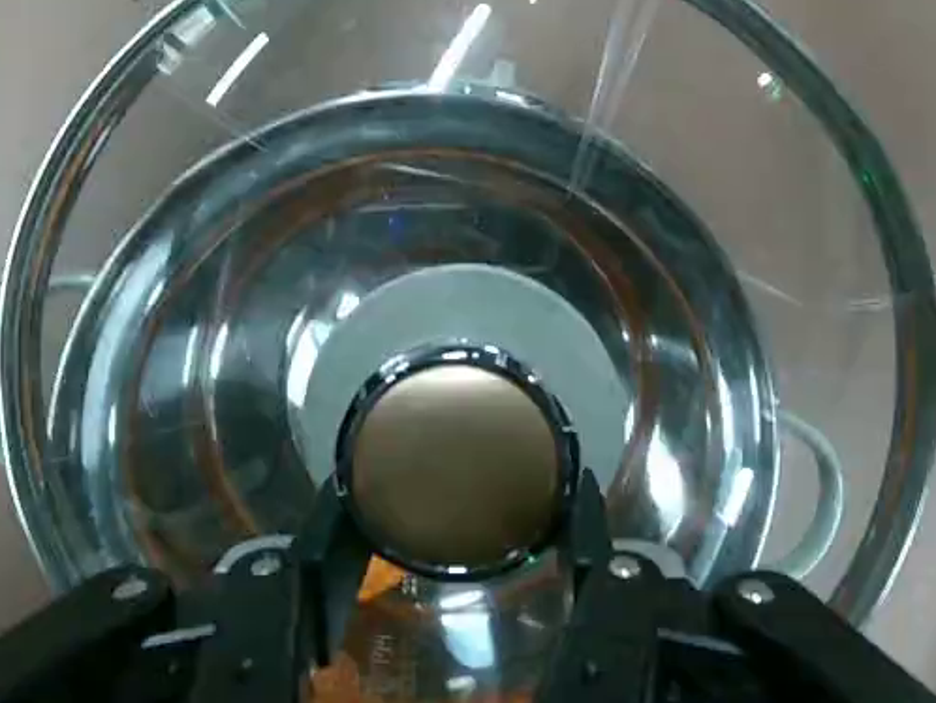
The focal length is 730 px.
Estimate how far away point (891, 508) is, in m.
0.18
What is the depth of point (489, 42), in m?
0.33
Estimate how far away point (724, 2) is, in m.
0.18
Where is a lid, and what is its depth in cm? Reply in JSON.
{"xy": [450, 185], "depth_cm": 19.9}
